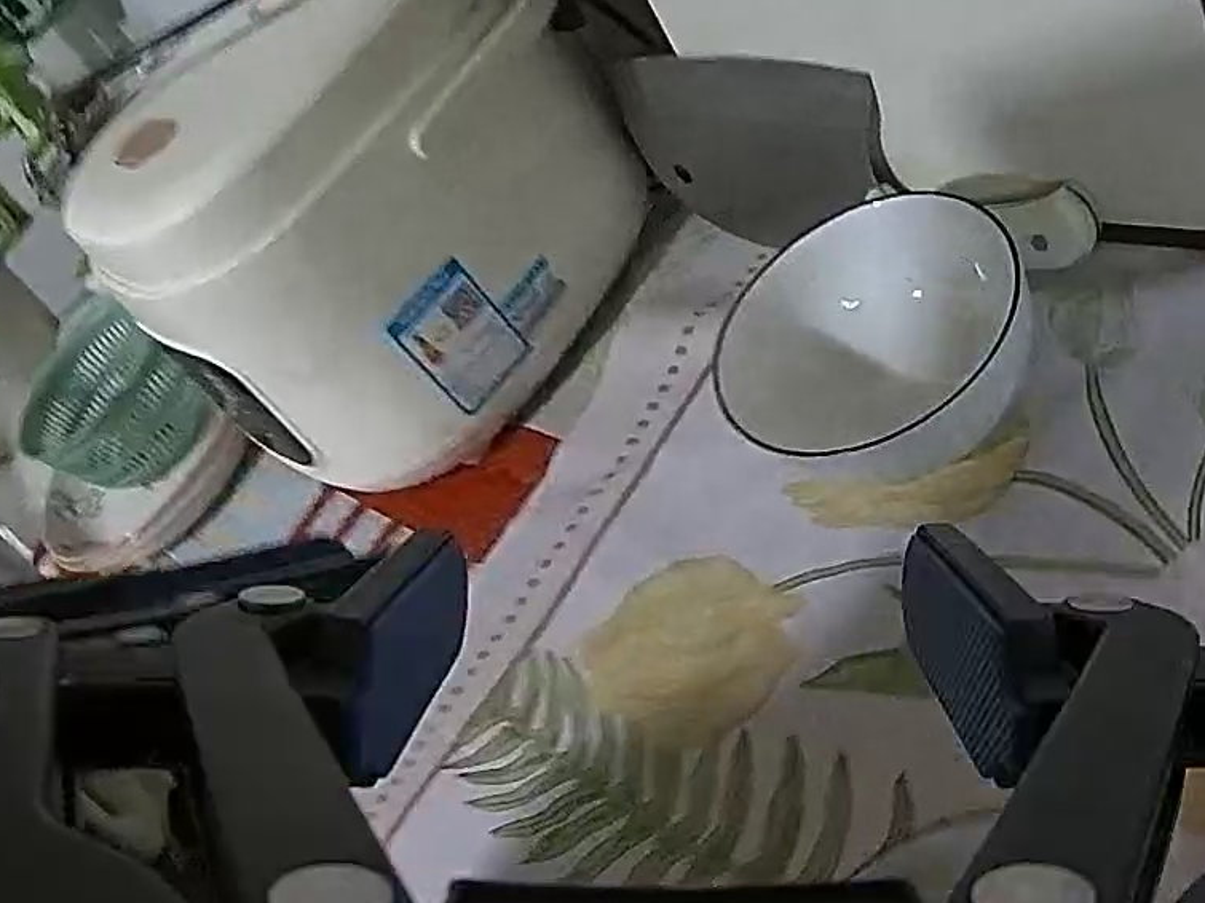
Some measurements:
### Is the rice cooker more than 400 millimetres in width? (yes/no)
no

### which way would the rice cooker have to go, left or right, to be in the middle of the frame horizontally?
right

